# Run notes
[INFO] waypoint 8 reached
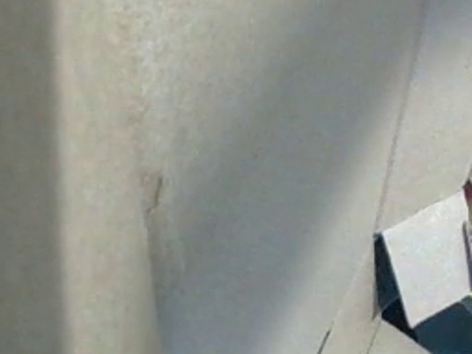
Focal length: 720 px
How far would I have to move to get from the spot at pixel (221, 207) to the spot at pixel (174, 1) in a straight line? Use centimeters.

Around 4.3 centimeters.

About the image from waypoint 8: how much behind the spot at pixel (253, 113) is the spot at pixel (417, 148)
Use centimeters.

Around 16.8 centimeters.

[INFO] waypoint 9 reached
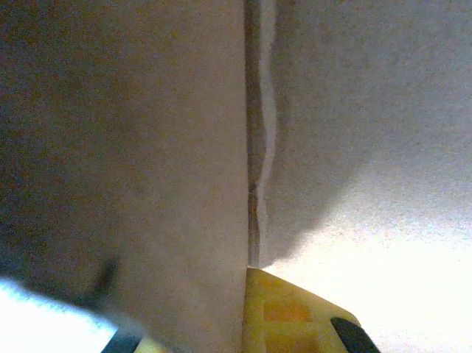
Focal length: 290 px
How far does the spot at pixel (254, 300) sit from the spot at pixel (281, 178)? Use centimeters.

Around 6.5 centimeters.

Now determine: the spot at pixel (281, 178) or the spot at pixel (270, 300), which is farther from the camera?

The spot at pixel (281, 178).

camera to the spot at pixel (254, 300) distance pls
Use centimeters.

Around 7.1 centimeters.

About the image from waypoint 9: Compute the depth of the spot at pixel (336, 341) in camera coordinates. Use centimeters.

Around 5.5 centimeters.

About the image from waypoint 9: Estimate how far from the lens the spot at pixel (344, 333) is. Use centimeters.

Around 5.7 centimeters.

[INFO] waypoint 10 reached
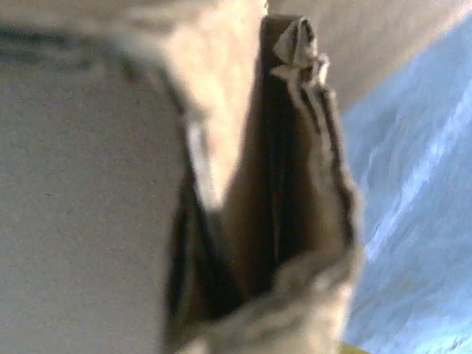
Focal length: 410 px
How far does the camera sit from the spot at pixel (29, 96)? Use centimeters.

Around 12.3 centimeters.

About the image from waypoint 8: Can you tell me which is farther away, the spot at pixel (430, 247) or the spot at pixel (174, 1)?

The spot at pixel (430, 247).

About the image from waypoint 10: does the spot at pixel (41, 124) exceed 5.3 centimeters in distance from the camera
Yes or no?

Yes.

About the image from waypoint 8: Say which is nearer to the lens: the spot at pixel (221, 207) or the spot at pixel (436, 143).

The spot at pixel (221, 207).

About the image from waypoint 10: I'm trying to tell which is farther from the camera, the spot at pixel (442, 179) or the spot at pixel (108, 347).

The spot at pixel (108, 347).

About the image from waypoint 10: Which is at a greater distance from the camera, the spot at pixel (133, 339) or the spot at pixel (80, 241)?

The spot at pixel (133, 339).

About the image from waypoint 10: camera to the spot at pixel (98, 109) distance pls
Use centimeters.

Around 12.3 centimeters.

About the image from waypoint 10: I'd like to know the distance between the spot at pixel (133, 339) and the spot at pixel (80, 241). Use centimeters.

Around 5.9 centimeters.

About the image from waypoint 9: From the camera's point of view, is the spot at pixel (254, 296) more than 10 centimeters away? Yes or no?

No.

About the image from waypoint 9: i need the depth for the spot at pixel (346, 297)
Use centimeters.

Around 14.8 centimeters.

